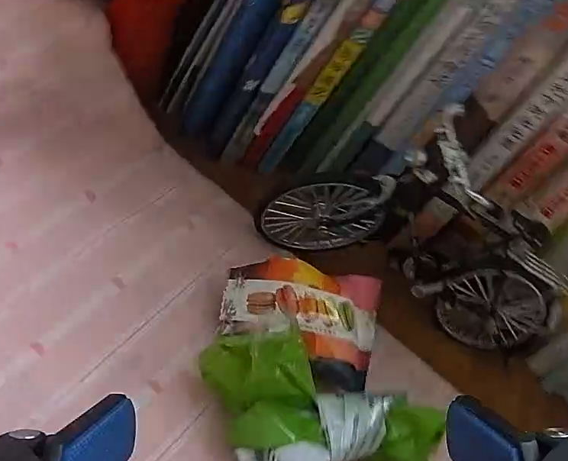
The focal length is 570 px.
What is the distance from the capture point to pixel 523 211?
0.276 m

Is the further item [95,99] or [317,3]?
[95,99]

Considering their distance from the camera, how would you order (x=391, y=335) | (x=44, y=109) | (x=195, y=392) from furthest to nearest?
1. (x=391, y=335)
2. (x=44, y=109)
3. (x=195, y=392)

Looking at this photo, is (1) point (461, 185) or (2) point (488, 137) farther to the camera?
(2) point (488, 137)

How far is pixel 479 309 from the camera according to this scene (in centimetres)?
29.8

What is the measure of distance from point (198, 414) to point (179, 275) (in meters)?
0.067

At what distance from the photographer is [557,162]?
0.255 m

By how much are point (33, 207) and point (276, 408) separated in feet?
0.470

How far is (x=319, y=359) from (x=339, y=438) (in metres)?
0.038

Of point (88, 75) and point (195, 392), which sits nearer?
point (195, 392)

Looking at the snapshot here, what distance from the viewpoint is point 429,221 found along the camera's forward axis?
0.298 m

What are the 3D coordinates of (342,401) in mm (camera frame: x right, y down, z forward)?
(23, 68, 219)

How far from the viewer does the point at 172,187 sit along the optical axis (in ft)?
0.951

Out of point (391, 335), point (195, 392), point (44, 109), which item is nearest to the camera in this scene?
point (195, 392)

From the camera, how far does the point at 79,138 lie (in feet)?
0.900

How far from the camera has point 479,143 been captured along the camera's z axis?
0.271 metres

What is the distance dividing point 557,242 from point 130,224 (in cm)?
22.0

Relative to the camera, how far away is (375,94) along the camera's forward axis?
10.78 inches

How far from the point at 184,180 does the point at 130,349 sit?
0.102 meters

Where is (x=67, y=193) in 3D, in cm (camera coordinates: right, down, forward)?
(-10.3, -1.9, 26.0)

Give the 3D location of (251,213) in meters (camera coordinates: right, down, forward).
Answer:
(-0.017, -0.009, 0.303)

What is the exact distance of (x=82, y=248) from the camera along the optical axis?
24.7 cm

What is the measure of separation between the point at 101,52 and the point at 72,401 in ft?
0.552
